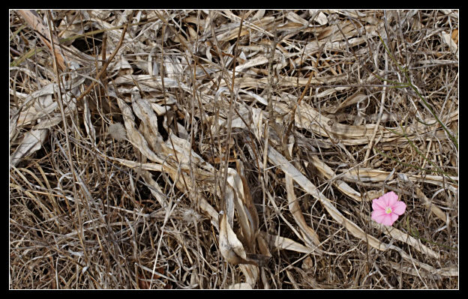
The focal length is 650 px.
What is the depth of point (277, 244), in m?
0.581
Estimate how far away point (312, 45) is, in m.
0.640
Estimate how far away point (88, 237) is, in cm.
59.4
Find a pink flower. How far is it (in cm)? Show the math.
Position in the image: (387, 208)
Opposite edges: (373, 219), (397, 200)
Size in the image = √((397 - 373)² + (219 - 200)²) = 31 px
Real size ≈ 2.8 cm
Distance = focal length × real size / size in the image = 650 × 2.8 / 31 = 58.7 cm
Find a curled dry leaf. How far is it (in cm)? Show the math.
Position in the image: (231, 243)
Opposite edges: (220, 213), (240, 263)
Size in the image = √((240 - 220)² + (263 - 213)²) = 54 px
Real size ≈ 4.5 cm
Distance = focal length × real size / size in the image = 650 × 4.5 / 54 = 54.2 cm
